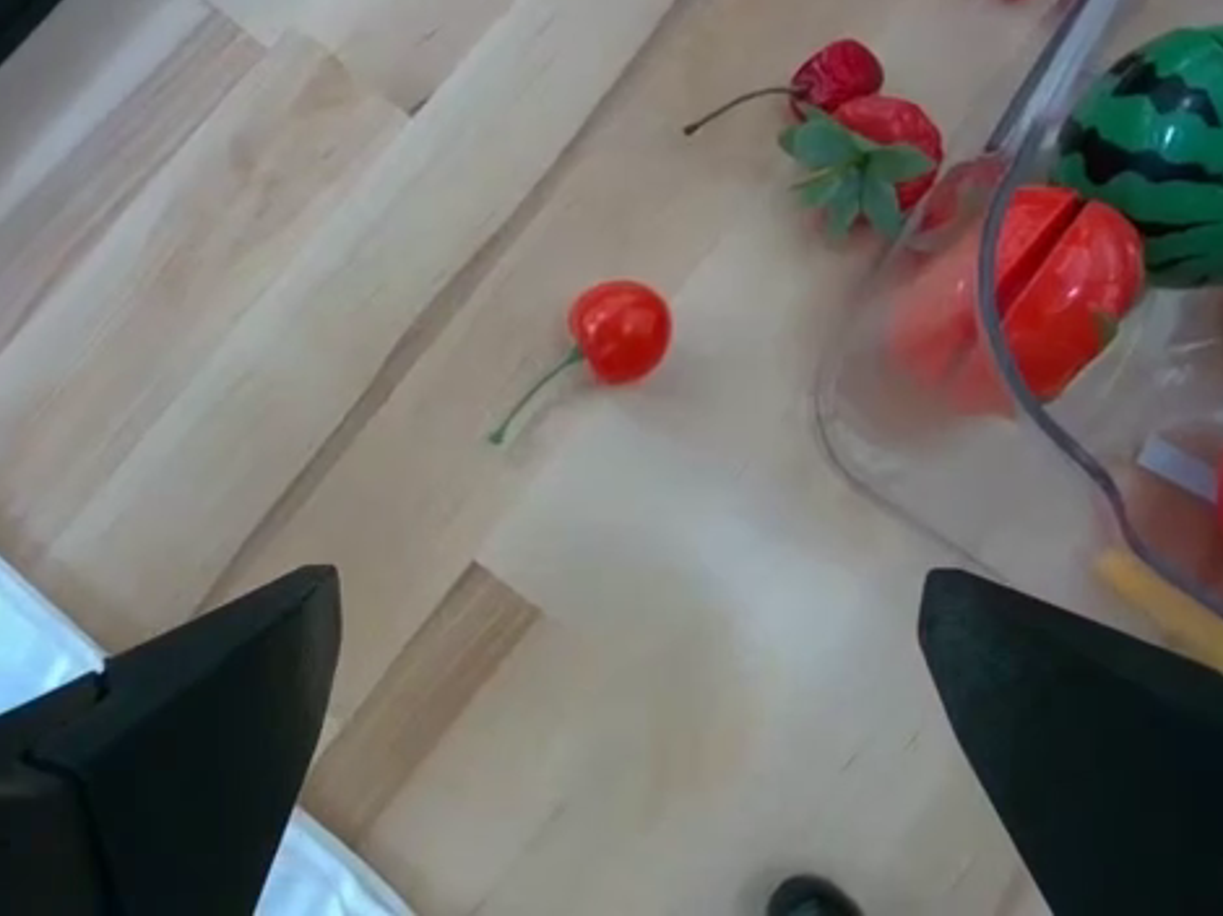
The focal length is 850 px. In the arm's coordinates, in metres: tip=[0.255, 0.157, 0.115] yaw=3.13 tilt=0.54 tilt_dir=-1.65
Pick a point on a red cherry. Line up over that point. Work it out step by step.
Red cherry: at (620, 331)
Where the gripper would land: (583, 611)
Error right in the image ≈ 0.008 m
Error up in the image ≈ 0.068 m
Image right, in the arm's axes = (cos(yaw), sin(yaw)) = (cos(3.13), sin(3.13)) = (-1.000, 0.012)
Image up, in the arm's axes = (-sin(yaw), cos(yaw)) = (-0.012, -1.000)
Move = error right × image right + error up × image up = 0.008 × (-1.000, 0.012) + 0.068 × (-0.012, -1.000) = (-0.009, -0.068) m
Goal = tip + move = (0.255, 0.157) + (-0.009, -0.068) = (0.246, 0.089) m
Distance to move = √((-0.009)² + (-0.068)²) = 0.069 m
Already lined up (within 0.02 m)? 0.069 ≥ 0.02, so no
